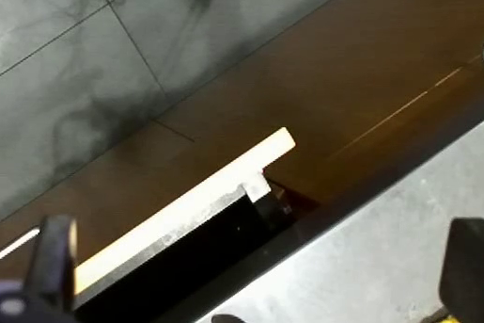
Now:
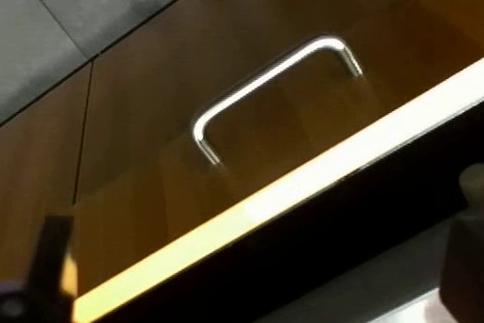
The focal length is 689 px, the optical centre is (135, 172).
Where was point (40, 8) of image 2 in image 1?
out of view
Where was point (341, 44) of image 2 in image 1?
hidden
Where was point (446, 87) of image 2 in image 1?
[102, 254]
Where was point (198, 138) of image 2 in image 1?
out of view
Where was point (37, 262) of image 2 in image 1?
on the gripper
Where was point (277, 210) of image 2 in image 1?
out of view
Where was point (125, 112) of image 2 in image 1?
out of view
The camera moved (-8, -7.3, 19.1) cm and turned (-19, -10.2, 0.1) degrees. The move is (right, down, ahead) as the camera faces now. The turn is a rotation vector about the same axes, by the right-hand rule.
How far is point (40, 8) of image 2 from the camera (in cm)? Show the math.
Same point in image 1: out of view, so can't triangulate
Depth by eye ≈ 117.0 cm
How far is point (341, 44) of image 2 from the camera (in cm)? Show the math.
Same point in image 1: hidden, so can't triangulate
Depth by eye ≈ 38.1 cm
